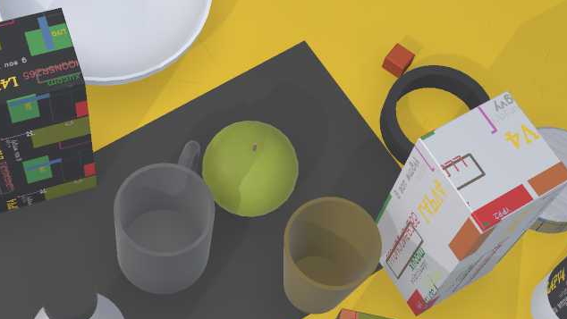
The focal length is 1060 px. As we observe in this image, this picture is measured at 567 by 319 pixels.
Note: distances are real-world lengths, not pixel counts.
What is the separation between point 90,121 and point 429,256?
305 mm

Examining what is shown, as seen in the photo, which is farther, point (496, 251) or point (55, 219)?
point (55, 219)

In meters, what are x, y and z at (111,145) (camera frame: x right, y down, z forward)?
(-0.141, -0.012, 0.869)

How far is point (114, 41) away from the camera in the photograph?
905mm

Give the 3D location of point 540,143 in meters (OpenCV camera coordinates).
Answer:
(0.167, -0.010, 0.694)

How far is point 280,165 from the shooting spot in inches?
31.79

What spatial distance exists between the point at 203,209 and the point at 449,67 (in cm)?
25.6

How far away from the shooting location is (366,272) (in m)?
0.76

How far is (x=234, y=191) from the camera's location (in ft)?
2.64

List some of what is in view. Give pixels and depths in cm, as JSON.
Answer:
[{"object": "cup", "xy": [328, 253], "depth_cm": 83.6}, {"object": "box", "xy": [466, 200], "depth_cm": 67.1}]

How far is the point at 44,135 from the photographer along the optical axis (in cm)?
74.2

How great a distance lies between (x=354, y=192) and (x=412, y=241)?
113 mm

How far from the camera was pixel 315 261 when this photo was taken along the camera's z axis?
84.2cm

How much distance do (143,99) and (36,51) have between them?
0.20 m

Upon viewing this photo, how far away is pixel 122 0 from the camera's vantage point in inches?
36.32

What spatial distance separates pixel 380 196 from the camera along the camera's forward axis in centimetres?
87.7
